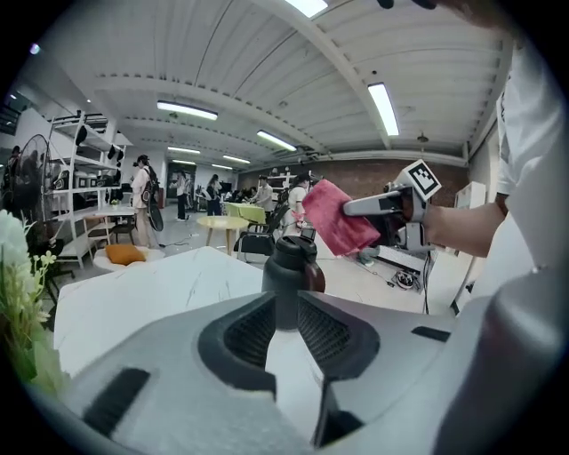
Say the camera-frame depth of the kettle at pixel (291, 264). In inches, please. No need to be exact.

10 inches, roughly.

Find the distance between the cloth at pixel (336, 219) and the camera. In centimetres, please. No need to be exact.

Approximately 24 centimetres.

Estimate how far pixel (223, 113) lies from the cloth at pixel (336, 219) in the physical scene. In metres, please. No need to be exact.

My estimate is 3.71 metres.

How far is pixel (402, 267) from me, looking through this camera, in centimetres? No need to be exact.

Maybe 243 centimetres.

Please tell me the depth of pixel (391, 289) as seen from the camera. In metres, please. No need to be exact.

I'd say 1.73 metres.

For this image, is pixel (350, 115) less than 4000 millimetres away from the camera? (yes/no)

yes

